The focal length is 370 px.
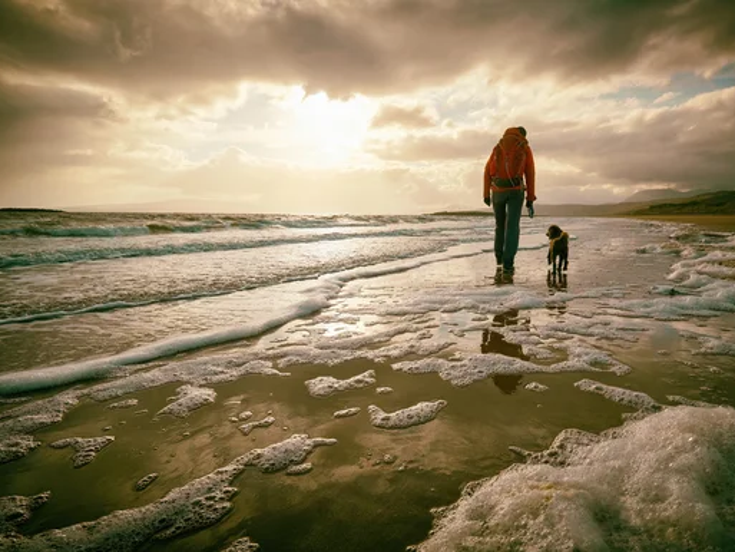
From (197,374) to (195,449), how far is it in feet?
3.98

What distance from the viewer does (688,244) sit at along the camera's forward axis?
12147 mm

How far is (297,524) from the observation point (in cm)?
164

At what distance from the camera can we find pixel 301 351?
3.83 meters

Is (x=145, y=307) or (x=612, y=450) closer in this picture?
(x=612, y=450)

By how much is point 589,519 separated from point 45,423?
11.1 ft

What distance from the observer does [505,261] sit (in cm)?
815

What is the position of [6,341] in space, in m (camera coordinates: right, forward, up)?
(-4.12, 4.44, -0.76)

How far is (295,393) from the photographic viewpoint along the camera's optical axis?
2.95 meters

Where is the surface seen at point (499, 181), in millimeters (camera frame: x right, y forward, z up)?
(2958, 8129, 2107)

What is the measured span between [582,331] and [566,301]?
1.54 meters

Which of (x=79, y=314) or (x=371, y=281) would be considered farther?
(x=371, y=281)

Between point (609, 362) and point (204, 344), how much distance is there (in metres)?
4.05

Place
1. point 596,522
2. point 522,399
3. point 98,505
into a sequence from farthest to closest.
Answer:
1. point 522,399
2. point 98,505
3. point 596,522

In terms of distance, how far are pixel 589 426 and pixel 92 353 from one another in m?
4.60

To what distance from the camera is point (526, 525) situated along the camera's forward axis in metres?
1.48

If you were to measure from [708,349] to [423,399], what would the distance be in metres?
2.79

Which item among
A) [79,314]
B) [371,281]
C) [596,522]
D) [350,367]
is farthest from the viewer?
[371,281]

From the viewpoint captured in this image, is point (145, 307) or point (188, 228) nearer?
point (145, 307)

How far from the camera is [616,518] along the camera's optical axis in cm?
150

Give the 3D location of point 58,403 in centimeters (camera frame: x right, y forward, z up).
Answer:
(-239, 299, -99)

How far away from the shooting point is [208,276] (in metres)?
8.34

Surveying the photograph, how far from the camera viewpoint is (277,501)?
180 centimetres
